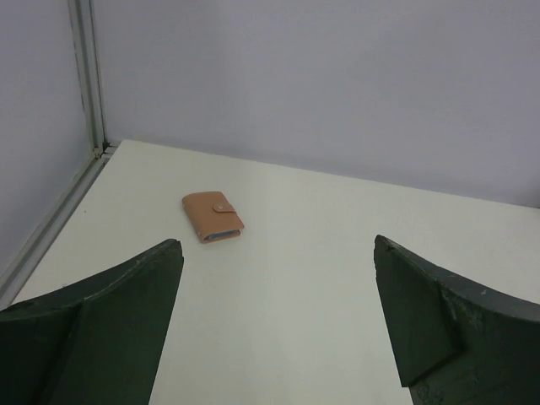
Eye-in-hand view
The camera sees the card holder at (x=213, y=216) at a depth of 0.562 m.
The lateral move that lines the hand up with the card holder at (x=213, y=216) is 0.108 m left.
